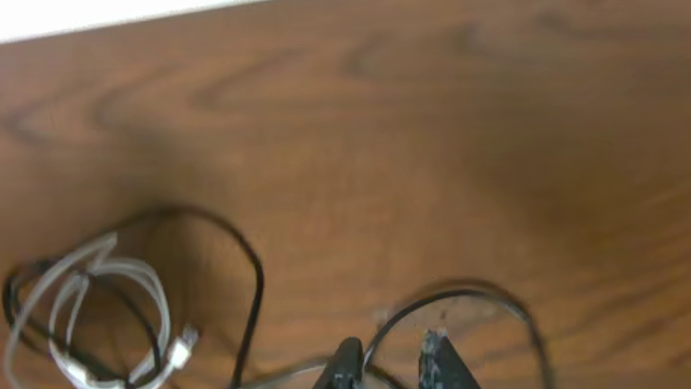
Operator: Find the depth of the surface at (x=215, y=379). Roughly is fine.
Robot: 35 centimeters
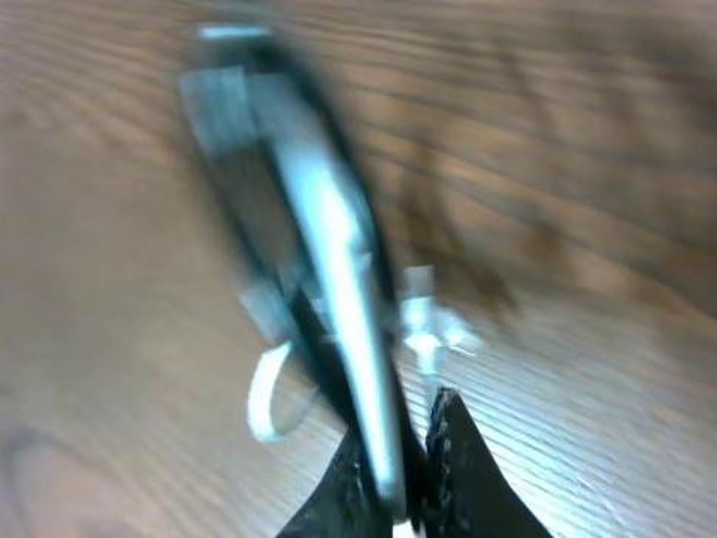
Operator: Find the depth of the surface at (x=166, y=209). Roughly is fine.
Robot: 30 centimeters
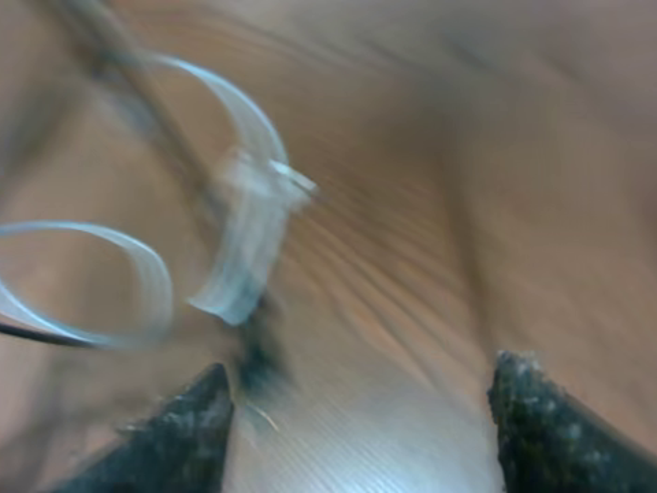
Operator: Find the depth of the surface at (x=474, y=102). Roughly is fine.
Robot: 32 centimeters
